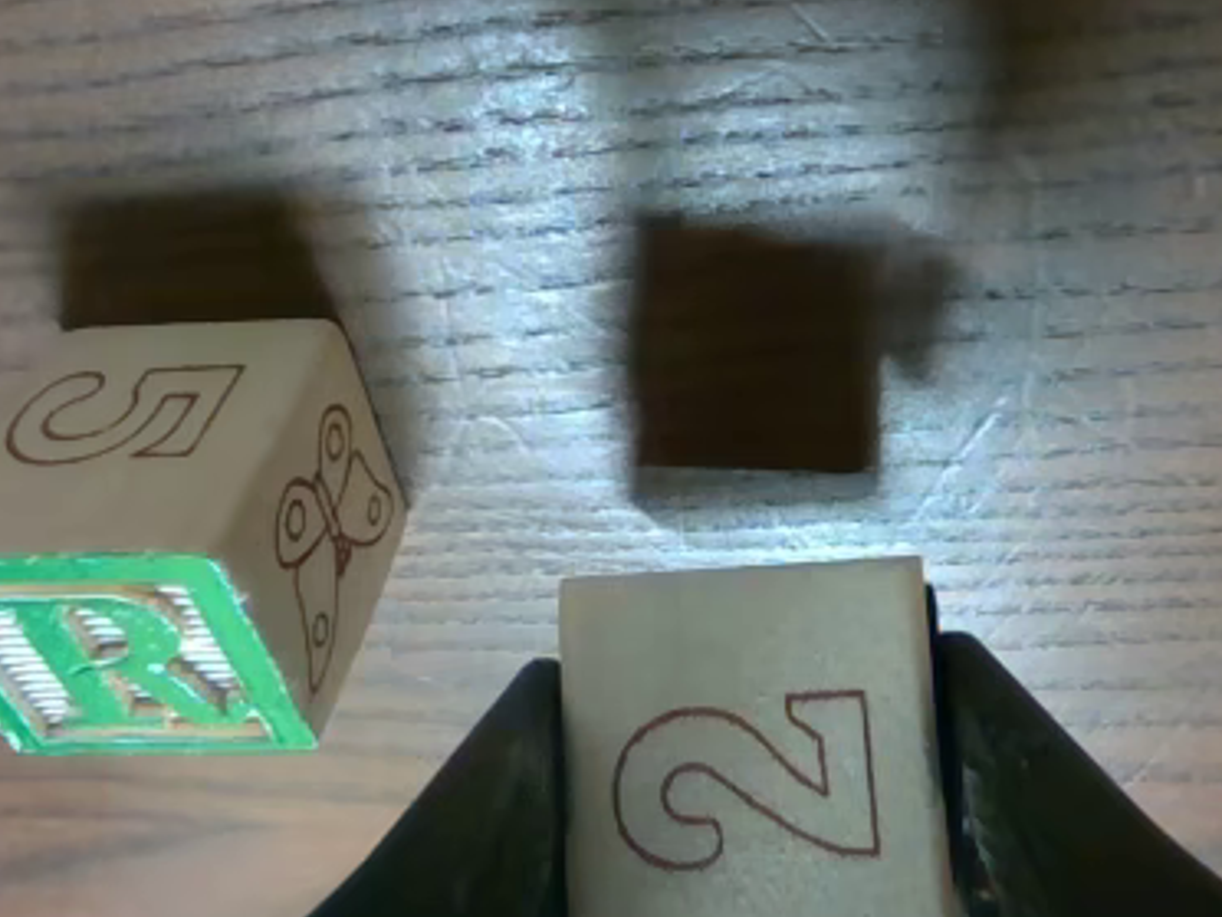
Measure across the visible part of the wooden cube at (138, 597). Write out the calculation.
True span ≈ 3.9 cm
Edges: (128, 330), (144, 750)
Span in pixels = sqrt((144 - 128)^2 + (750 - 330)^2) = 420 px
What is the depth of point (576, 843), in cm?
7.5
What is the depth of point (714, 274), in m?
0.099
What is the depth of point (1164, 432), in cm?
10.8
